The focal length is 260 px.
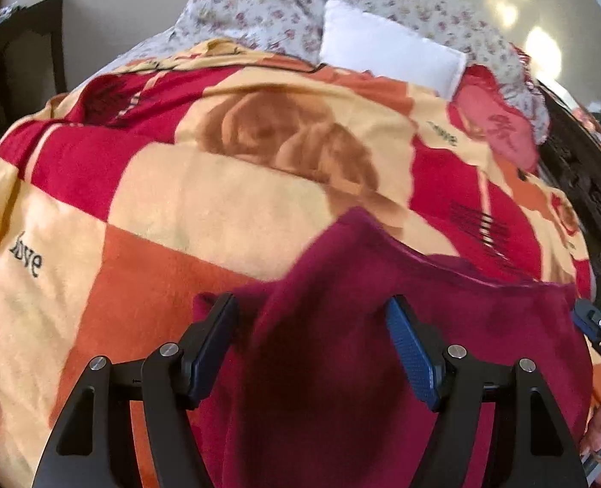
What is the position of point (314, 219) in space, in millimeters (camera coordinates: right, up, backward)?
(9, 15, -164)

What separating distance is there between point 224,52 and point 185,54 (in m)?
0.08

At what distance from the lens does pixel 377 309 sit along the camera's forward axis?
125 millimetres

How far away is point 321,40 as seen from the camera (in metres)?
0.52

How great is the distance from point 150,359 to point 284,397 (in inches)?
2.64

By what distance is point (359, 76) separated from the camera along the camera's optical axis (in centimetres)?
34.1

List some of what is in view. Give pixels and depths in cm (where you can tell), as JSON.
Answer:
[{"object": "red cushion", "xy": [494, 126], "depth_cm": 55.6}, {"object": "patterned blanket", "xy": [186, 211], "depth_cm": 14.7}, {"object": "white pillow", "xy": [387, 47], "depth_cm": 48.3}, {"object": "dark carved cabinet", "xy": [592, 194]}, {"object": "dark table", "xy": [37, 18]}, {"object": "dark red garment", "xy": [357, 361], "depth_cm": 11.8}]

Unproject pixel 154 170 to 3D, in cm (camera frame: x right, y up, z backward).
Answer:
(-9.6, 4.7, -14.9)

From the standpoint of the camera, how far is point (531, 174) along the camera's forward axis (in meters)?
0.56

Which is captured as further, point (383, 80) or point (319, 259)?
point (383, 80)

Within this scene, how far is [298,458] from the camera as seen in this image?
9.7cm

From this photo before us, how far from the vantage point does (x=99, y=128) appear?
160 millimetres

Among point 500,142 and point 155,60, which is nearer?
point 155,60

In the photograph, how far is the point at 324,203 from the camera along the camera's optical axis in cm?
17.4

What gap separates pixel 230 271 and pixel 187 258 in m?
0.03

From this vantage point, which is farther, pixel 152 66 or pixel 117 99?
pixel 152 66

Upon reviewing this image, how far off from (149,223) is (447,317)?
189 mm

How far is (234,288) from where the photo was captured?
0.15 metres
